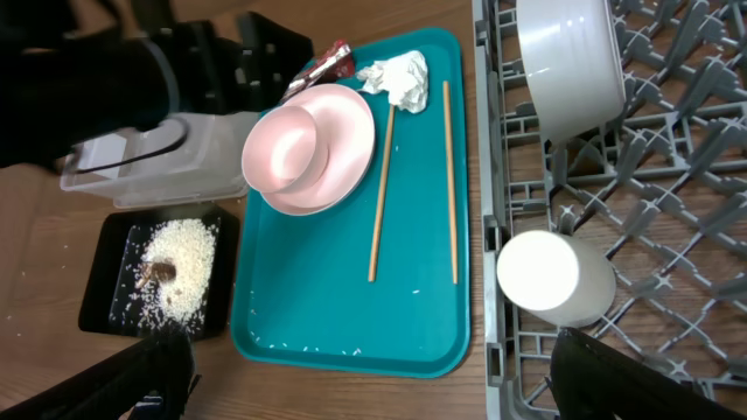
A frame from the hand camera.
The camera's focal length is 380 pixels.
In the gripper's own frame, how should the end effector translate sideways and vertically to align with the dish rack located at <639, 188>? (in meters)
right: 0.235m, down: 0.050m
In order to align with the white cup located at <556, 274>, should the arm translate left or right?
right
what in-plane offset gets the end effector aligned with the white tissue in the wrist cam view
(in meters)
right: 0.031m, up: 0.028m
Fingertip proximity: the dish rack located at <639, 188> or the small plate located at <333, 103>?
the dish rack
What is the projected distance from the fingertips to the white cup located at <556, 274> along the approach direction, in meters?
0.144m
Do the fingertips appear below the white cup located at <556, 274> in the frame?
yes
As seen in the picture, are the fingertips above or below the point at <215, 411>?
above
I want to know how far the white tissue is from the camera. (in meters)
0.449m
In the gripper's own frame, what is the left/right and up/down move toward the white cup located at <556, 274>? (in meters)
right: 0.125m, down: 0.076m
